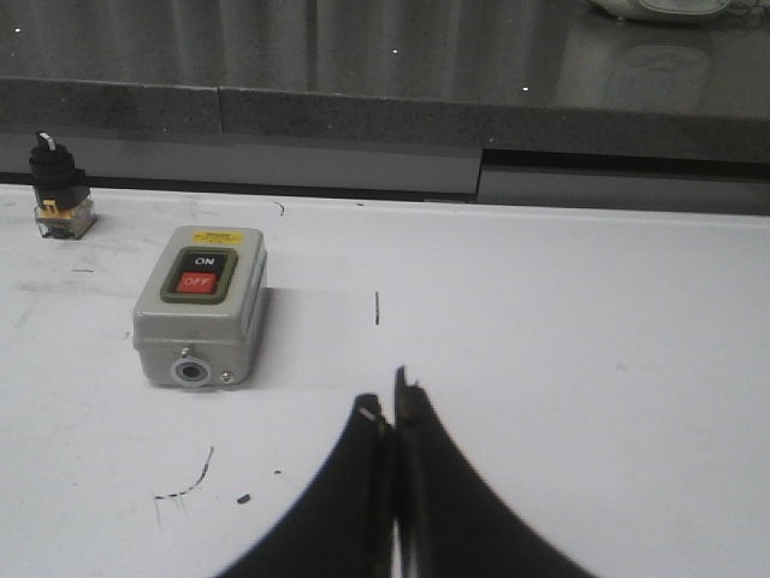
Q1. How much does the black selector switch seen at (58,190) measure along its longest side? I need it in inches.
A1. 2.7 in

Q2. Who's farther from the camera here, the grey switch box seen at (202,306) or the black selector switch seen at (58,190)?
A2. the black selector switch

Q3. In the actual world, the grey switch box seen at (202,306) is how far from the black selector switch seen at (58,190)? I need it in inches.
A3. 7.9 in

